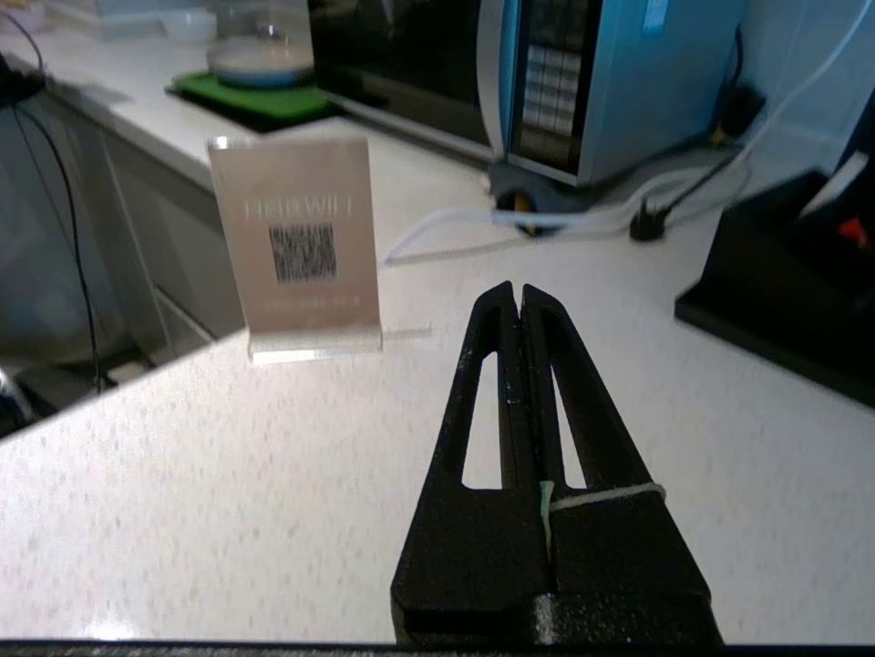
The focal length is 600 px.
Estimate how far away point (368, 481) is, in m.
0.359
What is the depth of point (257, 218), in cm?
39.8
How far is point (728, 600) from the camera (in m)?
0.307
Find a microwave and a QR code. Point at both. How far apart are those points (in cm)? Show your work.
Microwave: pixel (564, 88), depth: about 59.5 cm
QR code: pixel (302, 243), depth: about 41.5 cm
Offset across the image: about 28.0 cm
Depth offset = 59.5 - 41.5 = 18.0 cm
Distance = sqrt(offset across the image^2 + depth offset^2) = sqrt(28.0^2 + 18.0^2) = 33.3 cm
